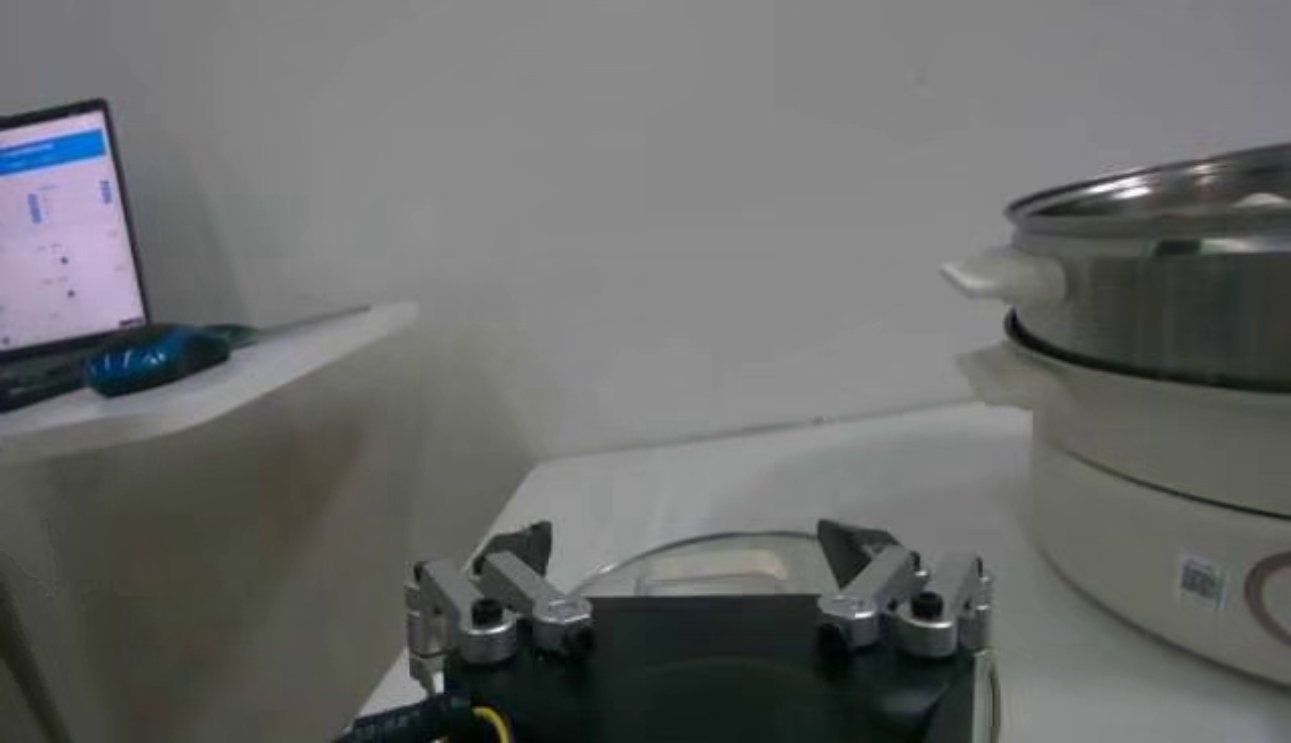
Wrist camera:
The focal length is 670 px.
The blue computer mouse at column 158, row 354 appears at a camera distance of 42 cm.
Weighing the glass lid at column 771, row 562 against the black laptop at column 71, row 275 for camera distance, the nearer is the glass lid.
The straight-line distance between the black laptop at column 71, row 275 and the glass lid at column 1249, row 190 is 102 cm.
